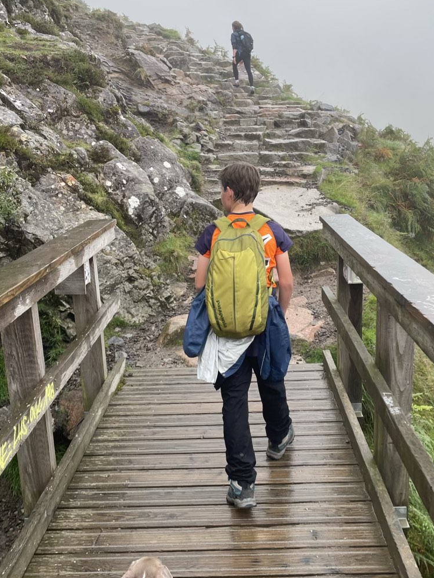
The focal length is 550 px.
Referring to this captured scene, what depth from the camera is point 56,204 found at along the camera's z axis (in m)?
6.79

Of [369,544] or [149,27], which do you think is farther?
[149,27]

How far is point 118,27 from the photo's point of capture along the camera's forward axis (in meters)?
19.4

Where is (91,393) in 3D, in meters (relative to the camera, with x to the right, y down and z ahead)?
(-0.97, 0.82, 4.35)

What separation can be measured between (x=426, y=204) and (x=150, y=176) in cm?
590

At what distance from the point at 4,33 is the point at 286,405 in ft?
35.4

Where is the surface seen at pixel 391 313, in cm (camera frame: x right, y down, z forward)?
(81, 11, 252)

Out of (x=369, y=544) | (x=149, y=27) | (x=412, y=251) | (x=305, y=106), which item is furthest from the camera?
(x=149, y=27)

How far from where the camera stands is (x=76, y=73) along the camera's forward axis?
9980 millimetres

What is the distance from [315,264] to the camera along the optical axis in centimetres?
844

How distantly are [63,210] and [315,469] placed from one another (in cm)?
462

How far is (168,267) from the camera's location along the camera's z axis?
7.67 metres

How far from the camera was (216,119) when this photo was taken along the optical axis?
627 inches

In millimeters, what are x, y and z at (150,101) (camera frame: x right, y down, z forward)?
(-1734, -4938, 14636)

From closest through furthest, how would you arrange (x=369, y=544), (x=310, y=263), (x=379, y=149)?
(x=369, y=544) → (x=310, y=263) → (x=379, y=149)

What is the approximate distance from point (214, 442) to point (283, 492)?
0.74m

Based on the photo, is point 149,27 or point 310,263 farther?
point 149,27

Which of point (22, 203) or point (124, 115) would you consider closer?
point (22, 203)

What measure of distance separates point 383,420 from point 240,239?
116 cm

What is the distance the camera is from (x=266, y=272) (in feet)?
9.12

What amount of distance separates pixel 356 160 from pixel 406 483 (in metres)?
11.8

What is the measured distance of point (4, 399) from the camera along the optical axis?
4783 mm

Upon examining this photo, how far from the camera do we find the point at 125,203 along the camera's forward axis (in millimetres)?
7914
